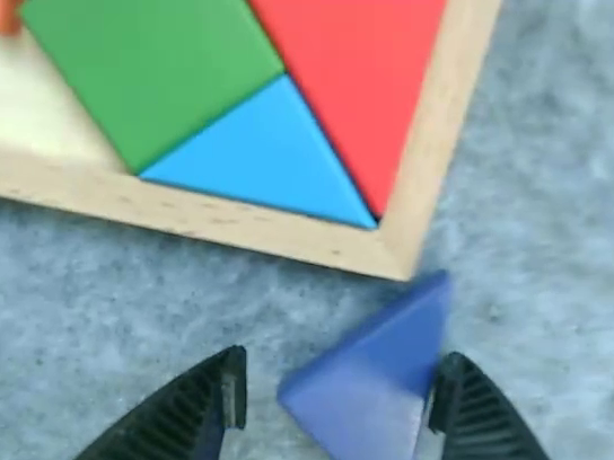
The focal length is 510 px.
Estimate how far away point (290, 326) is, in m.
0.118
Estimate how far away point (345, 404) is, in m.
0.114
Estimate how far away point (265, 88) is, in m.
0.093
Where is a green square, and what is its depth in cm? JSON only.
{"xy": [149, 74], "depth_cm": 9.3}
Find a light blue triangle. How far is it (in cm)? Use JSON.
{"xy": [266, 155], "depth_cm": 9.7}
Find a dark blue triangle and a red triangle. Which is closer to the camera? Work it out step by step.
Dark blue triangle: at (374, 390), depth ≈ 11.3 cm
Red triangle: at (358, 74), depth ≈ 9.2 cm
Comparison: 9.2 < 11.3
Answer: red triangle
